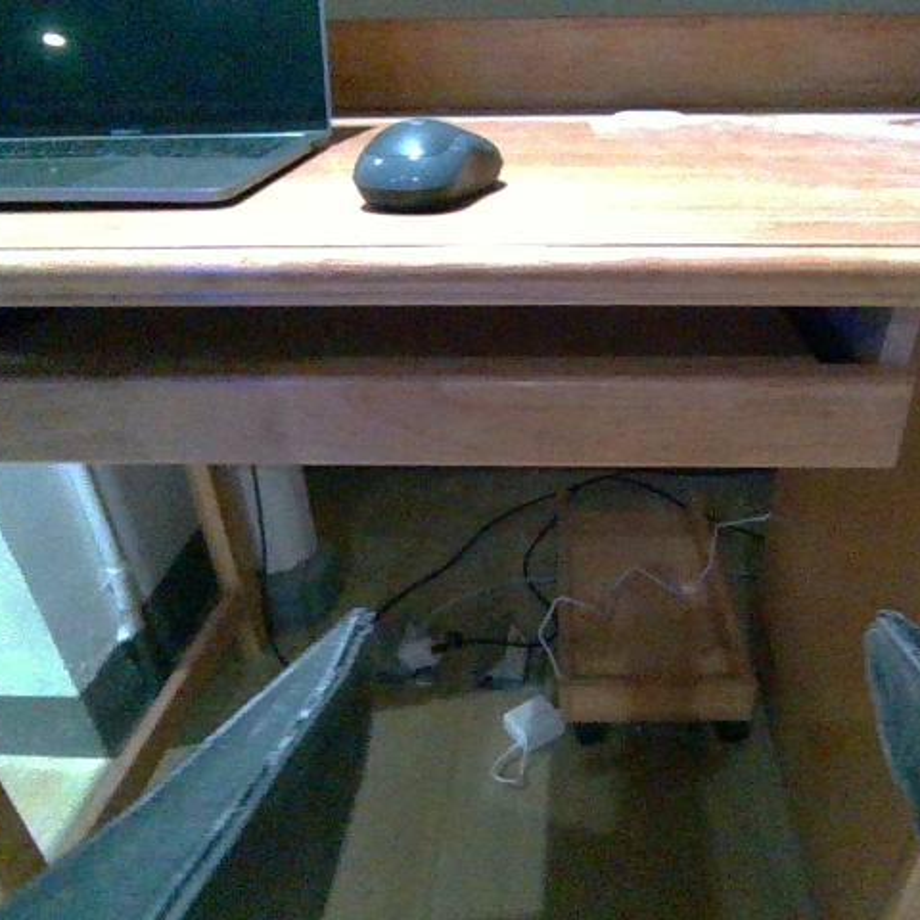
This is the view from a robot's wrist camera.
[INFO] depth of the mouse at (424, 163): 367 mm
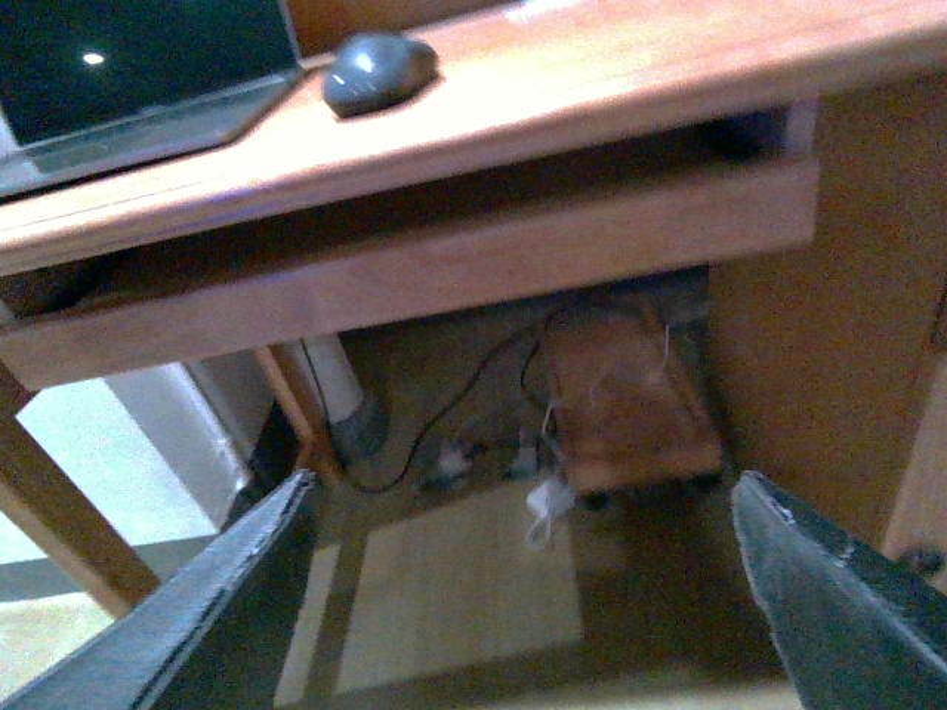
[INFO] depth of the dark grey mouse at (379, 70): 341 mm
